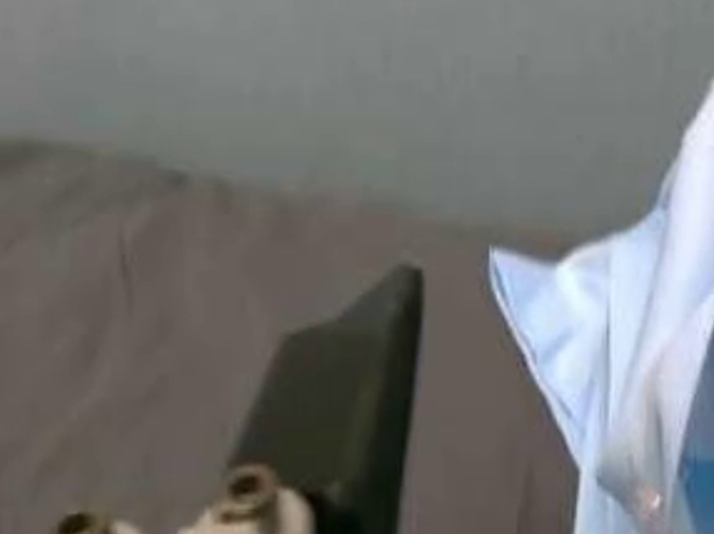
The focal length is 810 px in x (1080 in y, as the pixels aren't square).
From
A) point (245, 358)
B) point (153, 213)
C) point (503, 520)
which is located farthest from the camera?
point (153, 213)

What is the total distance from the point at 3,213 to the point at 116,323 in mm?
125

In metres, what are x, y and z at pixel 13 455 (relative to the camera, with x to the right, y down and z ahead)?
(-0.131, 0.056, 0.342)

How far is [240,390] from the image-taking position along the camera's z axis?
358 millimetres

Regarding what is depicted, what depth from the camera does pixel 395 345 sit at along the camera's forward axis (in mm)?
121

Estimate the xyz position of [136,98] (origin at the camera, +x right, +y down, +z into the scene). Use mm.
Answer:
(-144, -84, 589)

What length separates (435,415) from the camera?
0.335 m

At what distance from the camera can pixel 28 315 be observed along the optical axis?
0.418 m

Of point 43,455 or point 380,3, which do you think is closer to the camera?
point 43,455

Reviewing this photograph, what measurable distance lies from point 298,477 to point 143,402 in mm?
277

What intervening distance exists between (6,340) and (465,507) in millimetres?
226

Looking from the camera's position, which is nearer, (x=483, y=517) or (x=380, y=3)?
(x=483, y=517)

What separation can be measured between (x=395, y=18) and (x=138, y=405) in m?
0.254

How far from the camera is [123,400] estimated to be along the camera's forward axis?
36.3cm

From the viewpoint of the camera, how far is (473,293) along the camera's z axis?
0.396 meters

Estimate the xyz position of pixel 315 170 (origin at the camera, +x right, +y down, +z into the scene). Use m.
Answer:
(-0.026, -0.048, 0.572)

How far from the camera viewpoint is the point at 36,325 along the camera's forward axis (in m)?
0.410

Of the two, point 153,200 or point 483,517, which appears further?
point 153,200

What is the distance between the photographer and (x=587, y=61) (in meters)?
0.493

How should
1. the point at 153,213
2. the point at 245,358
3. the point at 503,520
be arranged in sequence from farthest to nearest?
the point at 153,213, the point at 245,358, the point at 503,520

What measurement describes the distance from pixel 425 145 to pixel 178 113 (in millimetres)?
169

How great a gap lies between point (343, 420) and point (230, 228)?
1.225ft

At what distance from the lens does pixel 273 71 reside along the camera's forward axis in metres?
0.554
